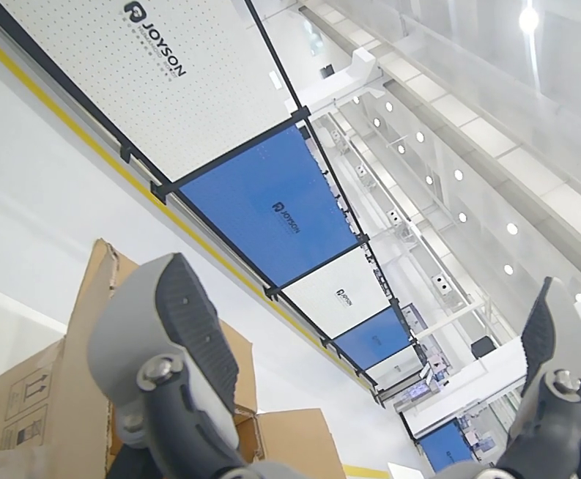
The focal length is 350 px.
Q: Estimate how far from the lens the box at <23, 403> is. (in centimetres) Round it.
A: 30
Q: distance the point at <248, 313> and the box at <23, 403>
(in centimetres) Round it.
A: 264
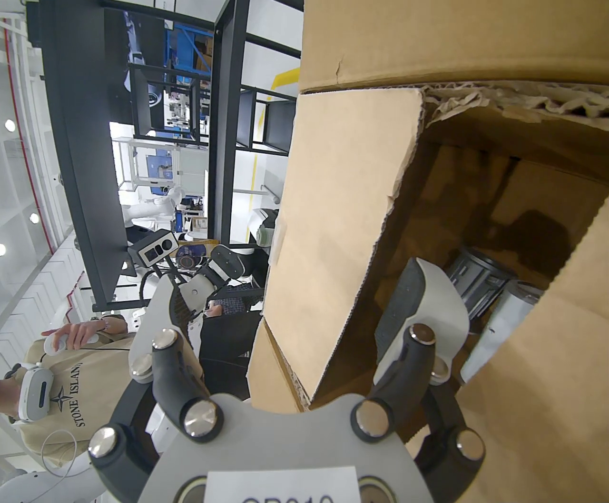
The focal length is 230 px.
Q: Estimate how far from the lens the white cylinder at <504, 324> is. (in centimetres) Round it.
A: 16
Q: distance the point at <399, 64> and the point at <141, 10>
(in centimetres) Round it.
A: 88
